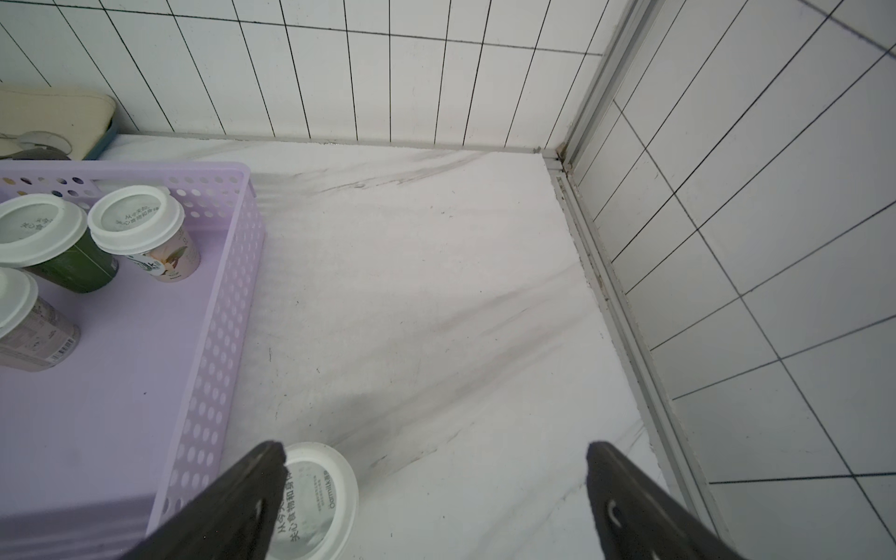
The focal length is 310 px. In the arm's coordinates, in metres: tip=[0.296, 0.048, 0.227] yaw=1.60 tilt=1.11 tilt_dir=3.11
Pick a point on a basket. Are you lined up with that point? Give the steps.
Basket: pixel (207, 402)
Where the gripper would land if it went straight down: (409, 504)
Offset right in the picture ≈ -0.163 m
Offset up in the picture ≈ 0.059 m
Picture right, in the arm's axes = (cos(yaw), sin(yaw)) = (cos(1.60), sin(1.60)) = (-0.029, 1.000)
Picture up, in the arm's axes = (-sin(yaw), cos(yaw)) = (-1.000, -0.029)
Move = offset right × picture right + offset up × picture up = -0.163 × (-0.029, 1.000) + 0.059 × (-1.000, -0.029) = (-0.054, -0.165) m
Target = tip + move = (0.296, 0.048) + (-0.054, -0.165) = (0.242, -0.117) m
Length of the move = √((-0.054)² + (-0.165)²) = 0.174 m
Lined up (within 0.02 m)? 0.174 ≥ 0.02, so no
